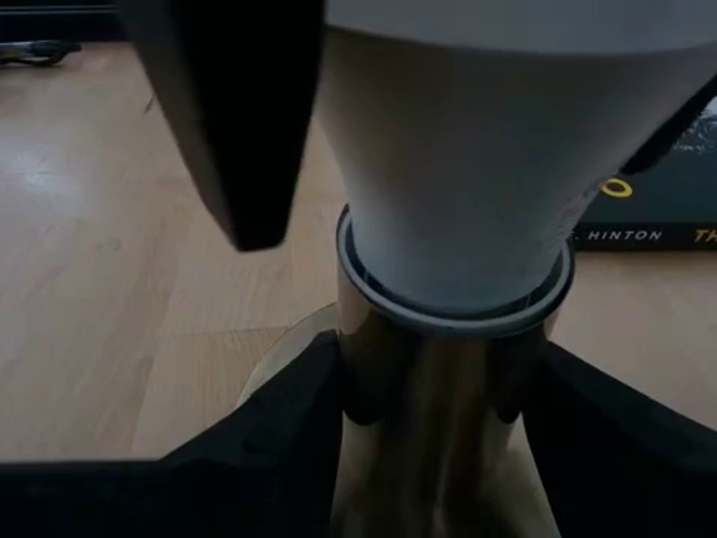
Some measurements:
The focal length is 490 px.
I want to know how far the point at x=88, y=96 is from the camera.
10.9 inches.
Give me the direct distance from the bulb located at x=451, y=165 to the point at x=671, y=175.
7.5 inches.
Q: distance between the point at x=88, y=96 and the point at x=197, y=314?
7.3 inches.
which of the bulb located at x=451, y=165 and the point at x=133, y=211 does the camera see from farther away
The point at x=133, y=211.
